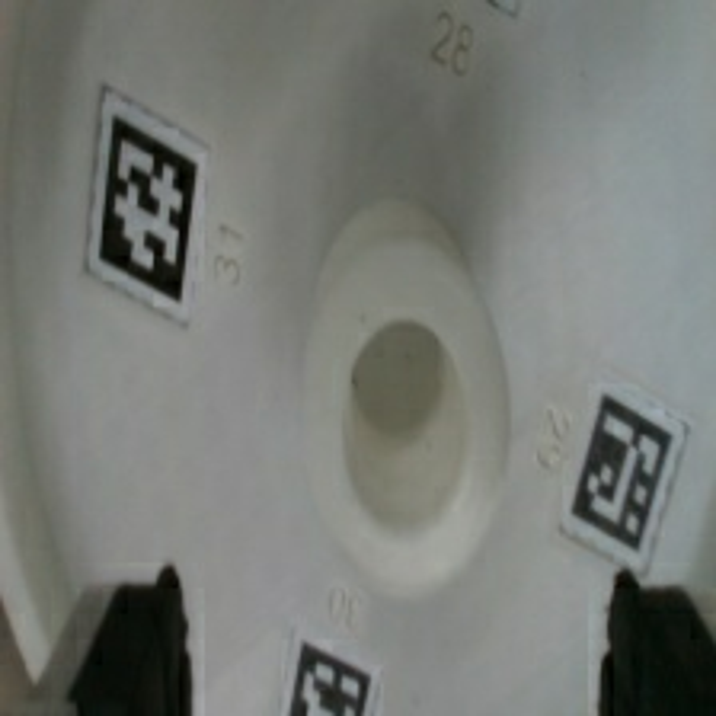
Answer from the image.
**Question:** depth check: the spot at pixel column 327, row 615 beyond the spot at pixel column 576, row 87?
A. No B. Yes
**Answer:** B

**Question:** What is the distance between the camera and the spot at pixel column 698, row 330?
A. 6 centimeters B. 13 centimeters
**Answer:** B

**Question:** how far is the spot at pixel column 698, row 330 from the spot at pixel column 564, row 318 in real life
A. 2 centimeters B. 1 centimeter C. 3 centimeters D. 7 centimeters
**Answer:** C

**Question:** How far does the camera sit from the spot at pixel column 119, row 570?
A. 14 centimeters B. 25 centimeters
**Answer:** A

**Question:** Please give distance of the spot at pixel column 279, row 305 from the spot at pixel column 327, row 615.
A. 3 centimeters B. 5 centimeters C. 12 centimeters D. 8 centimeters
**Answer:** B

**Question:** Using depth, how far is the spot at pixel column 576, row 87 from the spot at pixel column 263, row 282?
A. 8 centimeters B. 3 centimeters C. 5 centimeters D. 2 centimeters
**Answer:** A

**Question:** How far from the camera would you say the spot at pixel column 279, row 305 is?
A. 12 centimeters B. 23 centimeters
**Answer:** A

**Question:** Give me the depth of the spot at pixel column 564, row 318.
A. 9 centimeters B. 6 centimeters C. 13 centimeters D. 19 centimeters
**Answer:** C

